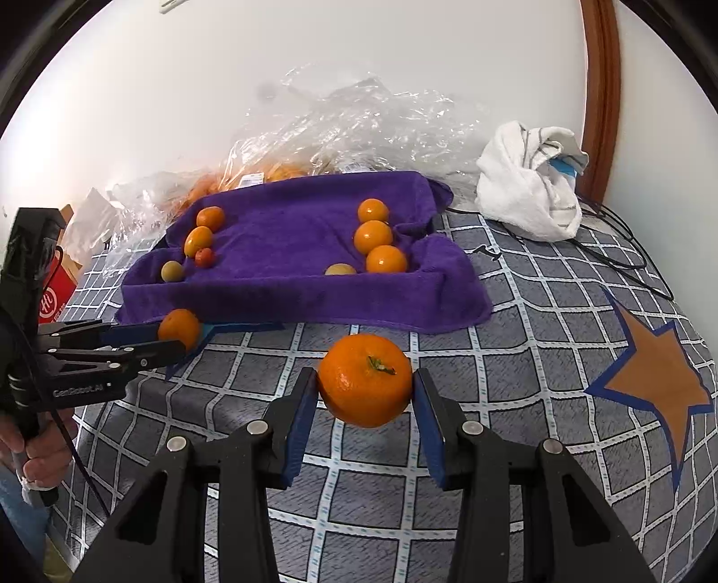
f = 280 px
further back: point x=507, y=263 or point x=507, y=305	Point x=507, y=263.
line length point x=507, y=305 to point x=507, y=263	5.6 cm.
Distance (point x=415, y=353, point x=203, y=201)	38.0 cm.
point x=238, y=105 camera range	38.0 cm.
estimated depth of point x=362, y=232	24.1 cm.
